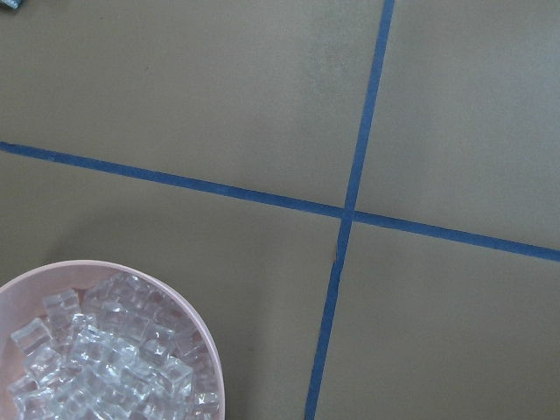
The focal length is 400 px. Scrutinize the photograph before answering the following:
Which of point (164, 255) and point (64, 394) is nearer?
point (64, 394)

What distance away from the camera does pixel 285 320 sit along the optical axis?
37.2 cm

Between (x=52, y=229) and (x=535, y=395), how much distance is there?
470 millimetres

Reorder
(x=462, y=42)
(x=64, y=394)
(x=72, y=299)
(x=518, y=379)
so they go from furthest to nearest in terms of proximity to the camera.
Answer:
(x=462, y=42)
(x=518, y=379)
(x=72, y=299)
(x=64, y=394)

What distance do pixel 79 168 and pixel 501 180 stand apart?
0.40m

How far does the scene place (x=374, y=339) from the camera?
369 millimetres

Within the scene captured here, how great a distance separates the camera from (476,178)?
0.38 m

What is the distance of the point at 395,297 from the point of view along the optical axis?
1.217ft

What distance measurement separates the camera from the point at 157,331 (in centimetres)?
32.3

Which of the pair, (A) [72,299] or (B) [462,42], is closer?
(A) [72,299]

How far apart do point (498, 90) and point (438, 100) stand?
0.06 meters

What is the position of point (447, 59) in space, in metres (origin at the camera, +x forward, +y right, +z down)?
(0.387, 0.160, -0.144)

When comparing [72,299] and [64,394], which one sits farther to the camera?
[72,299]

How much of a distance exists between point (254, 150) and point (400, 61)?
164 mm

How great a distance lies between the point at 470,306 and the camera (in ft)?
1.21

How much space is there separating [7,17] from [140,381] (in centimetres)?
38.1

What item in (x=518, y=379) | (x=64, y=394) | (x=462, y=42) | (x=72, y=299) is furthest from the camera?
(x=462, y=42)

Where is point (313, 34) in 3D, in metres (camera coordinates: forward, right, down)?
(0.394, 0.032, -0.170)

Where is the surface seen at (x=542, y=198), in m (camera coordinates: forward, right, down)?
(0.373, 0.242, -0.010)

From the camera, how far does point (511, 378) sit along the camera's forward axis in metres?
0.36

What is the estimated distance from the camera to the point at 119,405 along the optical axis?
12.29 inches

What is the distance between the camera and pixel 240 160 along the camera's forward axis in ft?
1.27
